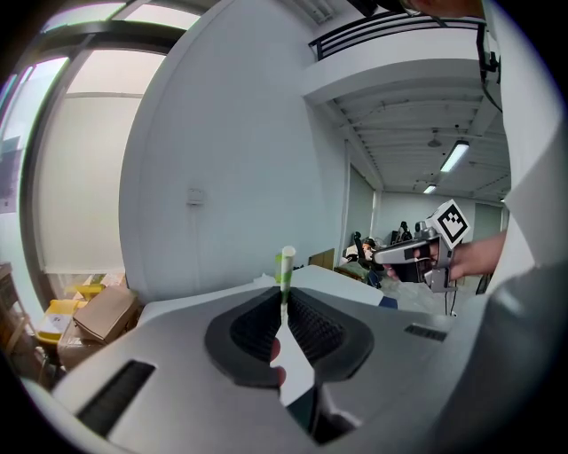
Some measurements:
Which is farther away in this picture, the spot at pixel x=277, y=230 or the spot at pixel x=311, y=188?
the spot at pixel x=311, y=188

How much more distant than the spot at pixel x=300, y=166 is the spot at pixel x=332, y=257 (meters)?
approx. 0.66 m

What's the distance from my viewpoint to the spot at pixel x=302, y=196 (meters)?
approx. 1.16 m

